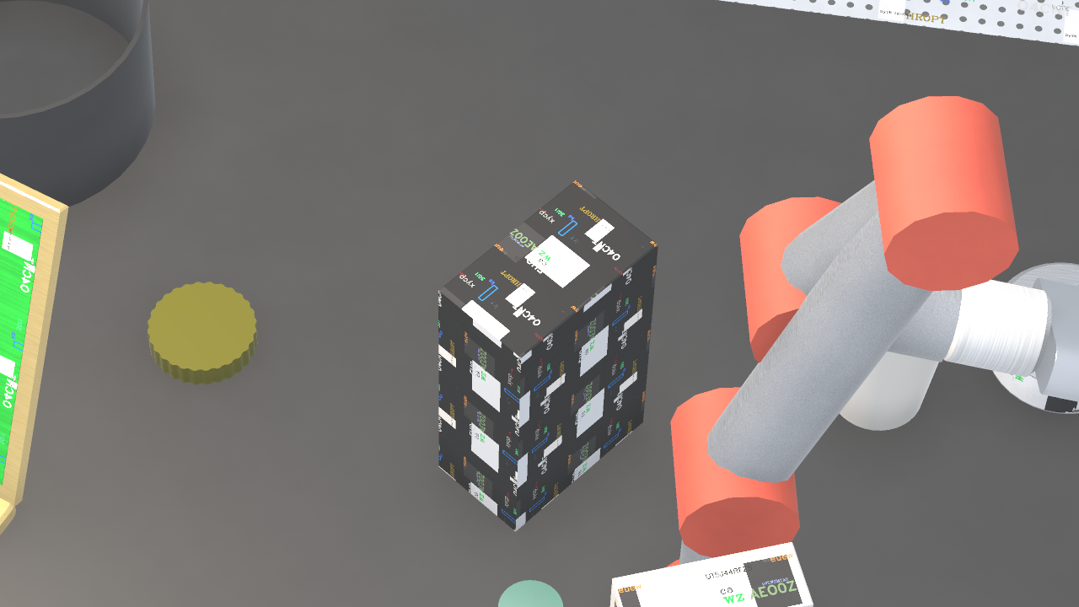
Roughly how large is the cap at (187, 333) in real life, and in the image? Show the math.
Physical size ≈ 6.1 cm
Opposite edges: (147, 333), (256, 333)
Size in the image = 256 − 147 = 109 px
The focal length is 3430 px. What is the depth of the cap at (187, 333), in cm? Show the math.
Distance from the camera = focal length × physical size / size in the image = 3430 × 6.1 / 109 = 192.0 cm
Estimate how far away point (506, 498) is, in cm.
184.6
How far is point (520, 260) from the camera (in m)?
1.763
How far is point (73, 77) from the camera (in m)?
2.037
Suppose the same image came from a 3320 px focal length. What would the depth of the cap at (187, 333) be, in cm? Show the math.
Distance from the camera = focal length × physical size / size in the image = 3320 × 6.1 / 109 = 185.8 cm
